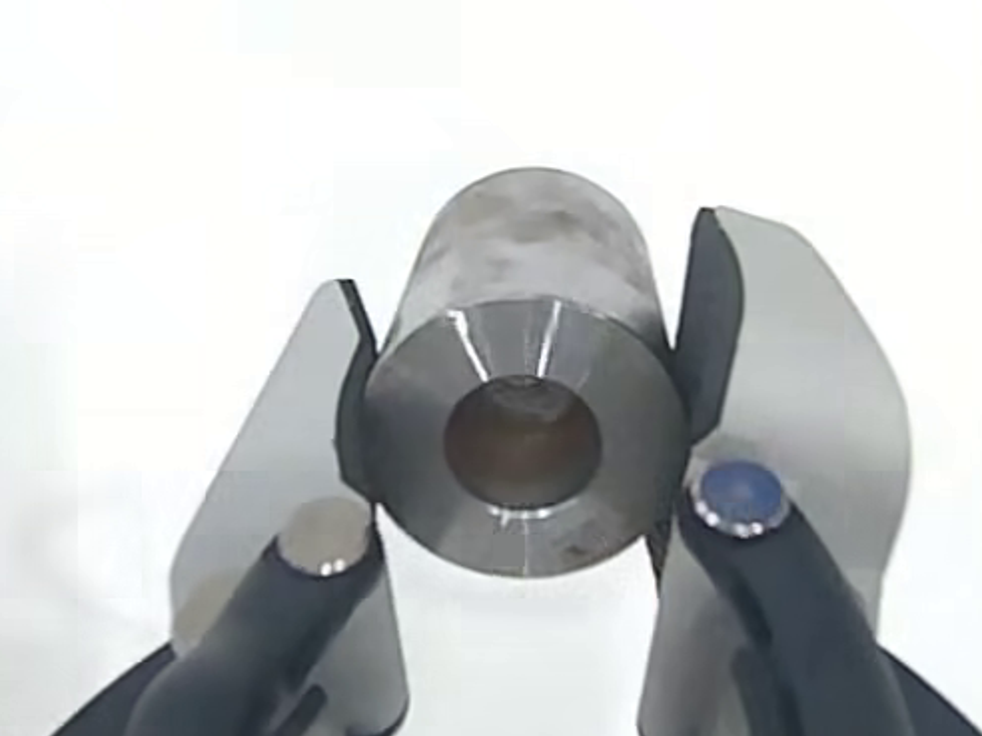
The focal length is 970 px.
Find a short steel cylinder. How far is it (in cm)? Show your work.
Position in the image: (521, 409)
Edge pixels: (365, 408), (665, 344)
Apparent span = √((665 − 365)² + (408 − 344)²) = 307 px
Physical span ≈ 3.3 cm
Distance = focal length × physical span ÷ apparent span = 970 × 3.3 ÷ 307 = 10.4 cm
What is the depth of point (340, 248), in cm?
24.9
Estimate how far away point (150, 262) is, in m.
0.250
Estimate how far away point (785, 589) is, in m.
0.079
